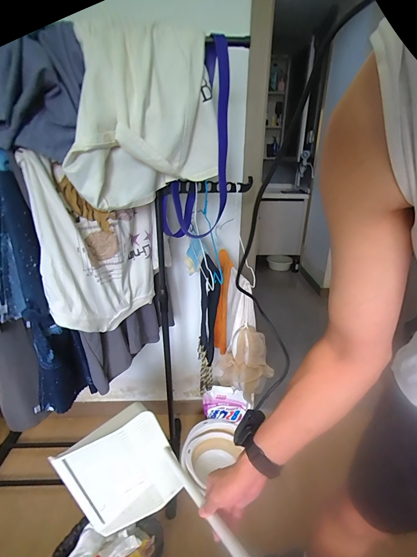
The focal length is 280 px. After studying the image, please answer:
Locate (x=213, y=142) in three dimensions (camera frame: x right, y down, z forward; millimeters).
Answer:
(13, -345, 721)

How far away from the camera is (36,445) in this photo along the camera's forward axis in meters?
1.214

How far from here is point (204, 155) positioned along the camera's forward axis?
723 mm

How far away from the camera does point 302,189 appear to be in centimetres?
260.3

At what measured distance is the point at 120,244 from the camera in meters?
0.755

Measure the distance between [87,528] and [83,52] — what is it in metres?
1.128

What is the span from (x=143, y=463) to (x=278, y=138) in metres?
2.715

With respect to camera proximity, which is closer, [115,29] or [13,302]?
[115,29]

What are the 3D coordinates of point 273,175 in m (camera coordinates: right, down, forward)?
(0.624, -0.993, 2.745)

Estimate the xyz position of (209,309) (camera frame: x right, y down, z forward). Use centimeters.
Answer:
(0.3, 9.6, 89.5)

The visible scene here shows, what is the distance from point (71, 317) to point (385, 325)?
24.85 inches

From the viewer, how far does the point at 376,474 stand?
1.664 feet

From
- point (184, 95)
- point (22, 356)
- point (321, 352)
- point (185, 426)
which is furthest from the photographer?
point (185, 426)

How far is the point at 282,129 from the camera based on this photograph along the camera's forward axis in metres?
2.572

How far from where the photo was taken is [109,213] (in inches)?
27.59

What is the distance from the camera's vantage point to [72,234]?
0.666 m

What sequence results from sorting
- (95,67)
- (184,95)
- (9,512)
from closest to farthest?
1. (95,67)
2. (184,95)
3. (9,512)

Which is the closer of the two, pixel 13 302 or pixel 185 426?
pixel 13 302

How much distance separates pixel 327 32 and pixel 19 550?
3.174m

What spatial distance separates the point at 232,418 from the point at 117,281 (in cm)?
78.4

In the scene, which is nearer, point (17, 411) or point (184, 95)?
point (184, 95)

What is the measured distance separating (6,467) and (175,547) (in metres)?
0.733

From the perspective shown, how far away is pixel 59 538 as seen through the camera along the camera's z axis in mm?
956
